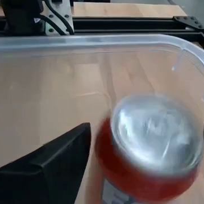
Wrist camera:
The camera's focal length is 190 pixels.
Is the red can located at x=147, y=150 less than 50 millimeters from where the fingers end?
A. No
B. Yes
B.
